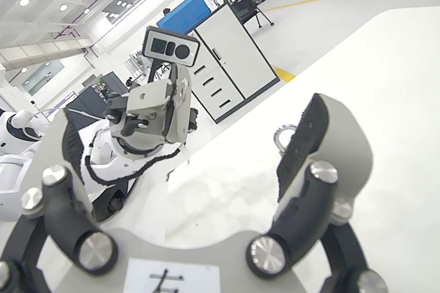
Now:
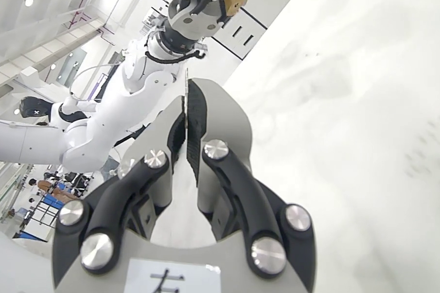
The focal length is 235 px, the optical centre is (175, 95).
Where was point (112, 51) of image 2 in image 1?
[90, 72]
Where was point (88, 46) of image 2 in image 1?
[67, 61]
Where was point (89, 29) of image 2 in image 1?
[74, 45]
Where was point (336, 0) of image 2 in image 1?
hidden
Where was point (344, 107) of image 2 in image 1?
hidden
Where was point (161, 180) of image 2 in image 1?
moved
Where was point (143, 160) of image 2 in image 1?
moved
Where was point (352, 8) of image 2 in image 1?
hidden
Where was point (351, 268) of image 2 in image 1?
out of view
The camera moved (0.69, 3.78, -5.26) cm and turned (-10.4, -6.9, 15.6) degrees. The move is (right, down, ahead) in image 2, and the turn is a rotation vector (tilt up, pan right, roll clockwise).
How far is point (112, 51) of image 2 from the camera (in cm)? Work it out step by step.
Match in image 1: (90, 72)
Lens distortion: small
With the camera's turn undone = (90, 72) rotated by (10.4, 6.9, -15.6) degrees = (110, 50)
Disparity in x = 110 − 112 = -2 px, too small to triangulate
Estimated depth ≈ 570.9 cm
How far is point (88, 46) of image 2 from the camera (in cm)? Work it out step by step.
Match in image 1: (67, 61)
Lens distortion: small
With the camera's turn undone = (67, 61) rotated by (10.4, 6.9, -15.6) degrees = (86, 46)
Disparity in x = 86 − 88 = -2 px, too small to triangulate
Estimated depth ≈ 568.5 cm
